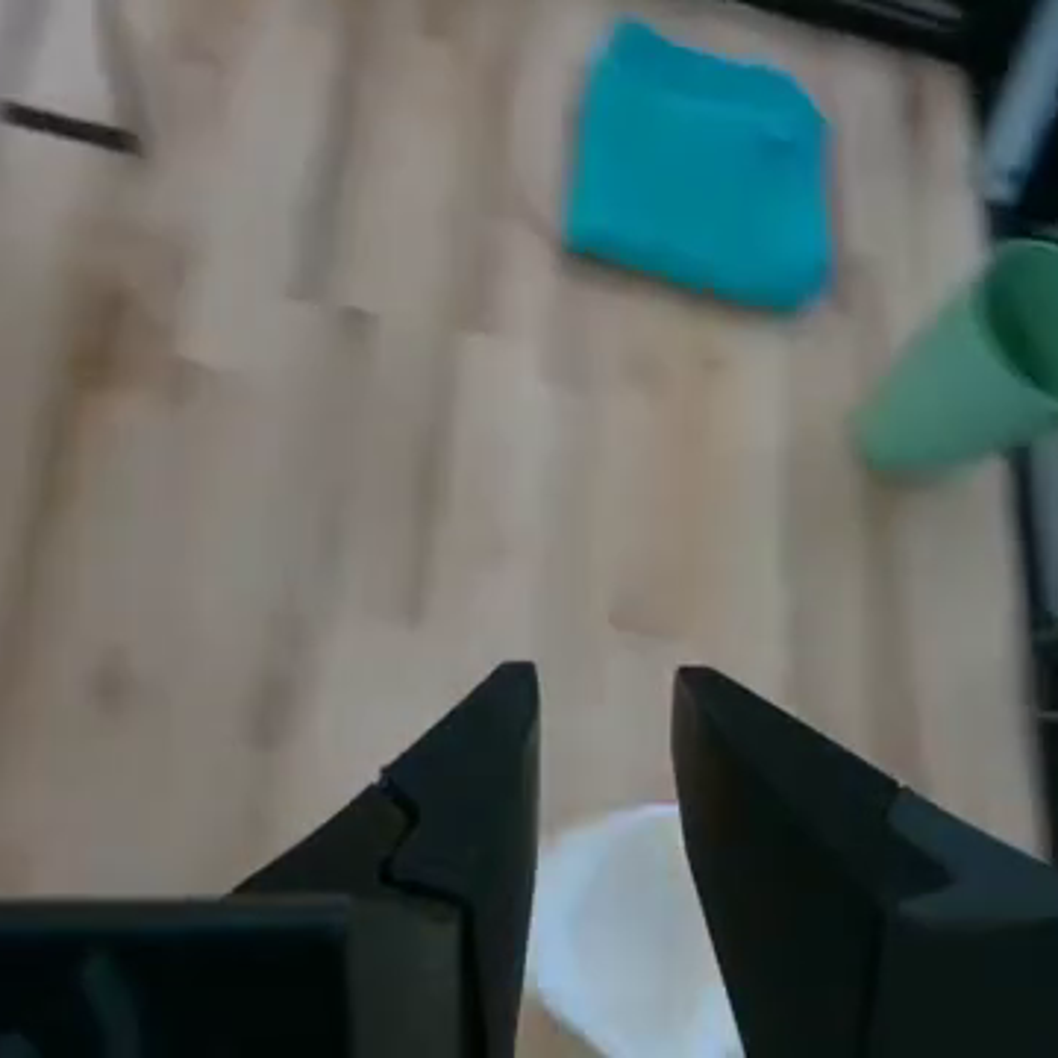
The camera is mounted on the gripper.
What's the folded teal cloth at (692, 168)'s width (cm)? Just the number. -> 16.3
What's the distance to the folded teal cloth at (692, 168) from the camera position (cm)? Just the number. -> 55.6
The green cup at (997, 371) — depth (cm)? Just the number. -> 46.5
